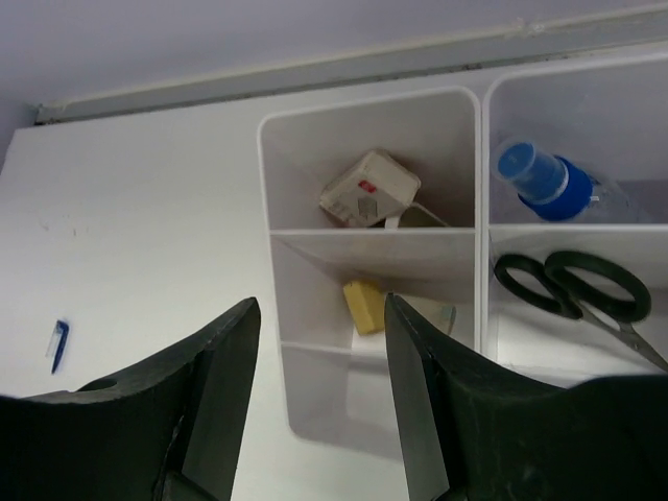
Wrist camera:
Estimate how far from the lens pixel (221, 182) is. 36.6 cm.
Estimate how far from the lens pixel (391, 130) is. 17.8 cm.
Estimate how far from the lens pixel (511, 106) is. 14.8 cm.
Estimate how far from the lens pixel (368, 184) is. 19.5 cm.
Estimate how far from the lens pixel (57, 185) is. 47.0 cm.
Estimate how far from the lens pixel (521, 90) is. 14.2 cm.
